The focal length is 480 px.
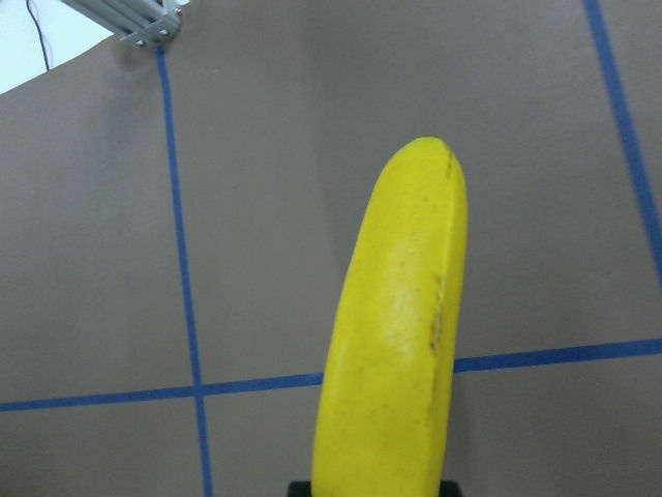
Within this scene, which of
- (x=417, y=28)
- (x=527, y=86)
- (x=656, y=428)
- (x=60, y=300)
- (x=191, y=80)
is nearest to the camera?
(x=656, y=428)

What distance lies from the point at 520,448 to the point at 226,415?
0.26 meters

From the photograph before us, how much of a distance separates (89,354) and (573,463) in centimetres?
47.4

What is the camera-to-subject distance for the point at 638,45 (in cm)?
34.2

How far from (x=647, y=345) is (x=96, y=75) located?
60.1 cm

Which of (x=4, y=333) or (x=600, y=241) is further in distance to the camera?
(x=4, y=333)

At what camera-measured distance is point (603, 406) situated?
0.33m

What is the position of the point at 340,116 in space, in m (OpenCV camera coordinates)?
(0.009, -0.117, 0.428)

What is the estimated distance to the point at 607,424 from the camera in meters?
0.33

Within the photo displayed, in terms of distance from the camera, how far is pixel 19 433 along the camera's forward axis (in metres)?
0.55

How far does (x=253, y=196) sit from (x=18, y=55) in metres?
0.60

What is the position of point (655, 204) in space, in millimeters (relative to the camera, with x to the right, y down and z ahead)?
(225, -29, 330)

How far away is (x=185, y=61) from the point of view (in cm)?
50.3

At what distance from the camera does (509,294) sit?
0.36 meters

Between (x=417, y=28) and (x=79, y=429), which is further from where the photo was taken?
(x=79, y=429)

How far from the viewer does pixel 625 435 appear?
12.76 inches

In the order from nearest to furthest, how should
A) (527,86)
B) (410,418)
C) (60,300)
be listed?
(410,418)
(527,86)
(60,300)

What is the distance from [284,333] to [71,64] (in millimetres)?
424

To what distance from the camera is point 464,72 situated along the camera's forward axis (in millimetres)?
389

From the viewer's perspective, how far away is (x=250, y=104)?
46.7cm

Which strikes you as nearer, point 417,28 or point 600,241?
point 600,241

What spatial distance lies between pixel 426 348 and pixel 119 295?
1.476ft

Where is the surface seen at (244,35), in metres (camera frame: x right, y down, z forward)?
(-0.087, -0.211, 0.477)
